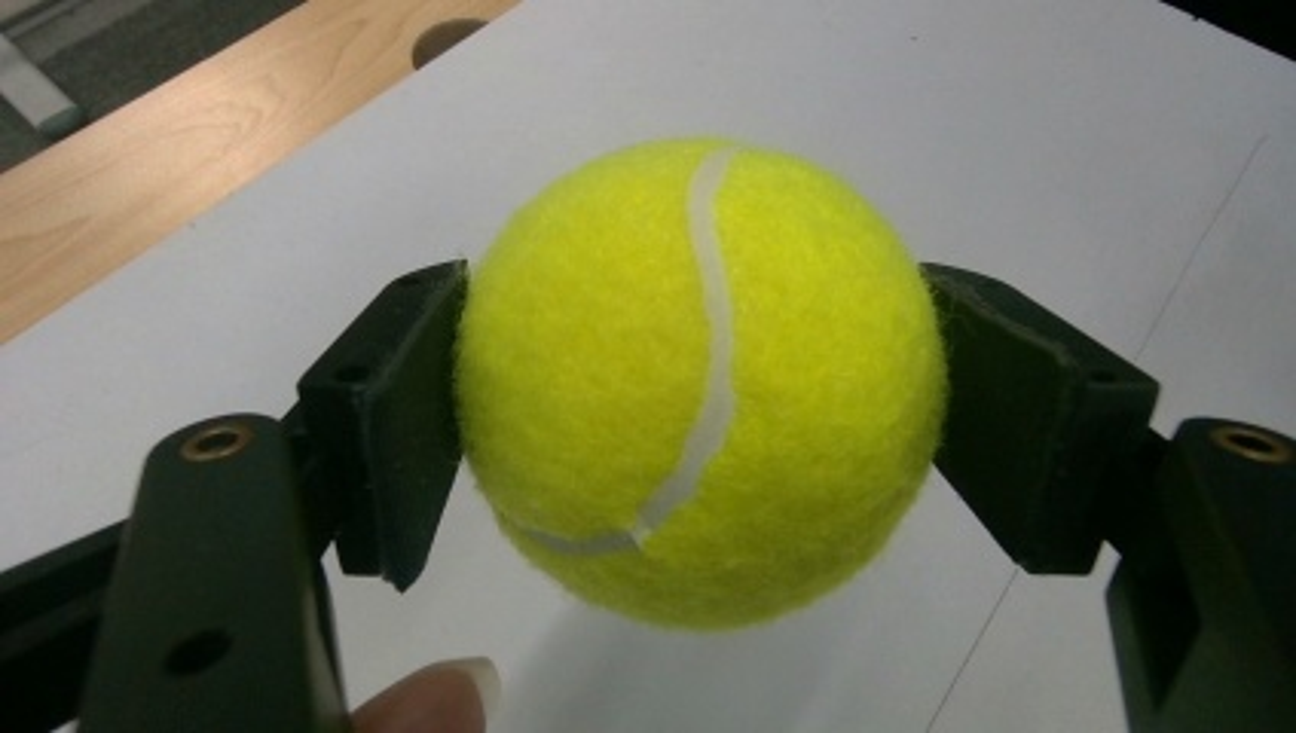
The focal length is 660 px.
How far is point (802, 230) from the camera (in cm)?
8.4
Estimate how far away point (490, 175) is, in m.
0.262
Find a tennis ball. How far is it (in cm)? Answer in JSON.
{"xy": [698, 374], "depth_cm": 7.9}
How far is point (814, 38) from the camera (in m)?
0.312
